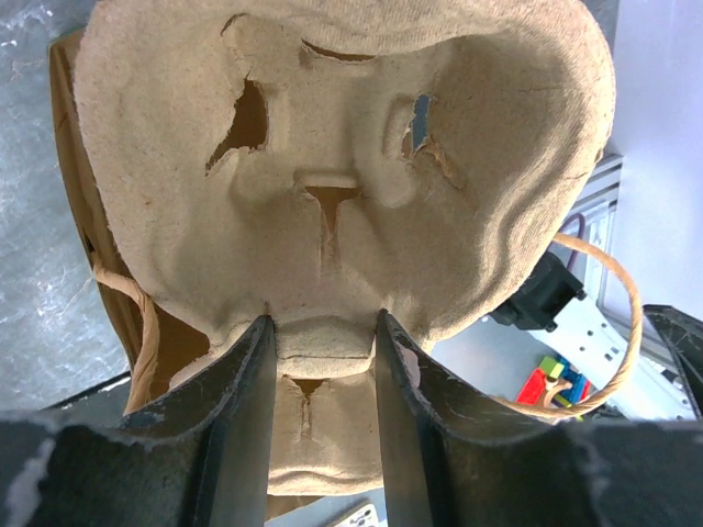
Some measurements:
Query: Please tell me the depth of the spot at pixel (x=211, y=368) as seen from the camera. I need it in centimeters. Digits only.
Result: 9.8
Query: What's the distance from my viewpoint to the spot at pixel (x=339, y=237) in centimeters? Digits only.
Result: 15.2
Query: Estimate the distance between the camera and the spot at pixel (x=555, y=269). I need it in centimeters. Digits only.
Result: 50.2
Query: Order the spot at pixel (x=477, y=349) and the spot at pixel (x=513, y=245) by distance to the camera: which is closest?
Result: spot at pixel (x=513, y=245)
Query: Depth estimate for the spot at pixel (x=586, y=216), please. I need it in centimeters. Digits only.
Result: 72.9
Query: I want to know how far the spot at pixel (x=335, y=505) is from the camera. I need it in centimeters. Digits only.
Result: 68.7
